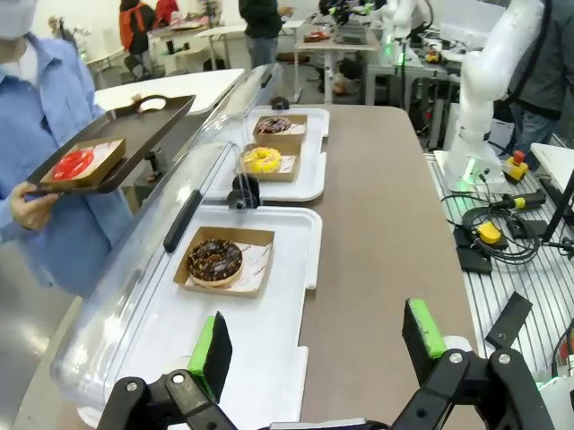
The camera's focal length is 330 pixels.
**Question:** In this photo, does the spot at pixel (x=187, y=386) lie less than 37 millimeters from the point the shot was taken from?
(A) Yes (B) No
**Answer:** B

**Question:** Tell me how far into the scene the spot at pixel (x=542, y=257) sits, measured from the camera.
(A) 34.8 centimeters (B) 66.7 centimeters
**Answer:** B

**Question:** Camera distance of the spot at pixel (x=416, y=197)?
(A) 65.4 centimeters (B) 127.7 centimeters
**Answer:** A

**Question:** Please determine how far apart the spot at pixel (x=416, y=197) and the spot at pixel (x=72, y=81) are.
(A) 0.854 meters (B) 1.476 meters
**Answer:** A

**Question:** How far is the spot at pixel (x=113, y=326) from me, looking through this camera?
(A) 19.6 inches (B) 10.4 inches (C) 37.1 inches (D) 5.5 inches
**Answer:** B

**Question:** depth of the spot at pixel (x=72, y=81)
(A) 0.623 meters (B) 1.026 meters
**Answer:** A

